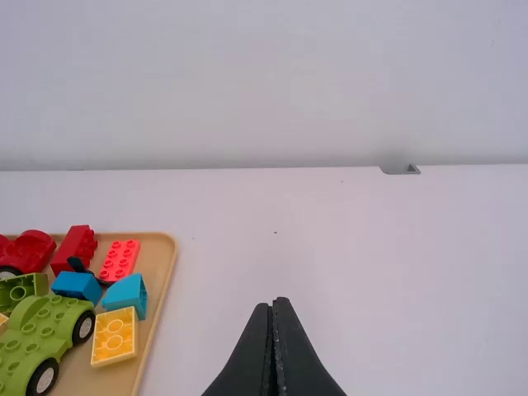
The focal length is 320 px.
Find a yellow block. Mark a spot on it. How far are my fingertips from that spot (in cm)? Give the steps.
Where the fingertips would meet: at (272, 318), depth ≈ 9.5 cm
Yellow block: at (114, 337), depth ≈ 26.7 cm
Forward = object depth - fingertip depth = 26.7 - 9.5 = 17.2 cm
Right of the fingertips ≈ -13.2 cm
Down from the fingertips ≈ 7.9 cm
Distance = sqrt(forward^2 + right^2 + down^2) = sqrt(17.2^2 + (-13.2)^2 + 7.9^2) = 23.1 cm
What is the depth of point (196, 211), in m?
0.458
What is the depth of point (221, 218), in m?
0.445
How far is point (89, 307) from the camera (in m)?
0.287
